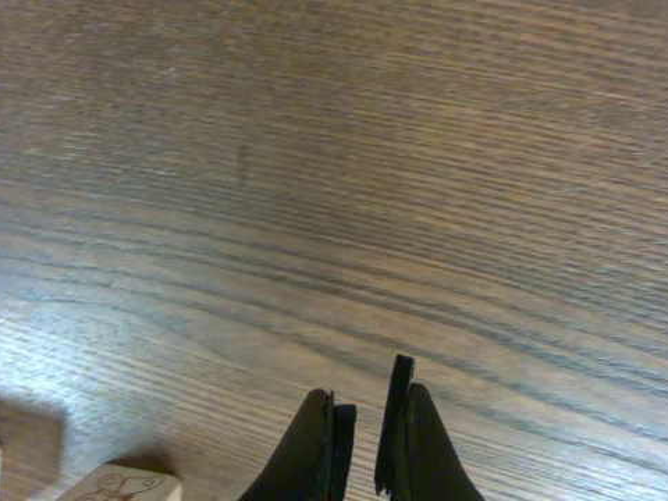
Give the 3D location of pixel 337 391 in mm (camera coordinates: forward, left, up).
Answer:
(136, -1, -42)

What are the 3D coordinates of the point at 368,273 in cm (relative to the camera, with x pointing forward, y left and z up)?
(13.1, -1.0, -0.7)

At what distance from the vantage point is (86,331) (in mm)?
149

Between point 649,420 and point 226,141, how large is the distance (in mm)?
143

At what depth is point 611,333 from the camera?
0.397 ft

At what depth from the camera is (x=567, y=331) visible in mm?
123

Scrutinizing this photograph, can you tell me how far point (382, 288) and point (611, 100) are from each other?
7.9cm

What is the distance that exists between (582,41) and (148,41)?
0.12 metres

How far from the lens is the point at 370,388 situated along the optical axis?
5.27 inches

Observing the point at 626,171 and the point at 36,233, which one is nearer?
the point at 626,171

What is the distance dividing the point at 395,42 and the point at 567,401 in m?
0.11

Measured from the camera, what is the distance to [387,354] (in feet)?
0.43

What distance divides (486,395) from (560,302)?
0.110 ft

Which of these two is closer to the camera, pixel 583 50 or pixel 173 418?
pixel 583 50

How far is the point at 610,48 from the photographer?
115 millimetres

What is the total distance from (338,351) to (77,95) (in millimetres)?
115

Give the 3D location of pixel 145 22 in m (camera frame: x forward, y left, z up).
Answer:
(0.136, 0.057, 0.069)

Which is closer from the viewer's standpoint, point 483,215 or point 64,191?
point 483,215

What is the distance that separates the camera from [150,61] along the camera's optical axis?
137 millimetres

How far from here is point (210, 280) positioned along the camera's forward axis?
140mm

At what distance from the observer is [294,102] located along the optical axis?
13.1 cm
